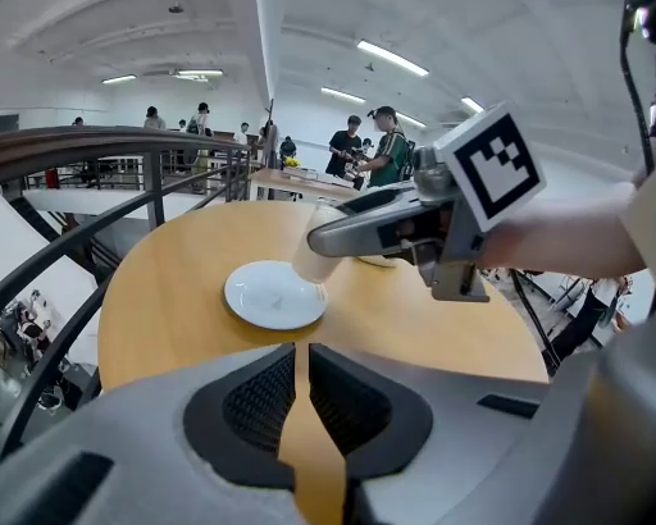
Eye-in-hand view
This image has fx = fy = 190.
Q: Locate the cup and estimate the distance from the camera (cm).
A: x=315, y=259, 19.1 cm
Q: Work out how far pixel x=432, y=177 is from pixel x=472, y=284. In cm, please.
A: 11.0 cm
